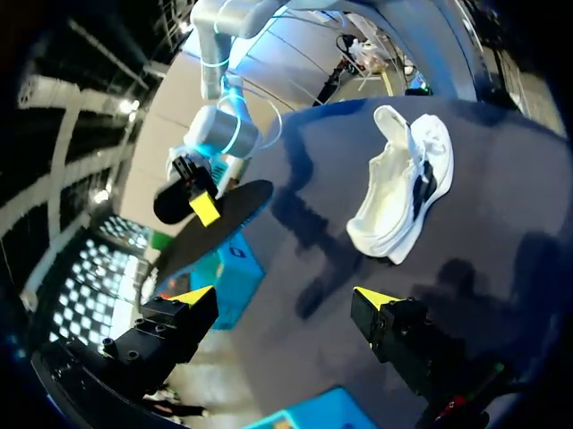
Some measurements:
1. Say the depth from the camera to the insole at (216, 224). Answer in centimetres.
It's about 19.6cm away.
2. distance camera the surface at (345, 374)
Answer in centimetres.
About 25.8cm.
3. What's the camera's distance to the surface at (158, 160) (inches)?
75.0in or so.
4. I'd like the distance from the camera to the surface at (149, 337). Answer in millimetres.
Approximately 45mm.
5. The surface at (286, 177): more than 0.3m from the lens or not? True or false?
True
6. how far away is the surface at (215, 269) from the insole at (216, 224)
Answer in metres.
I get 0.778m.
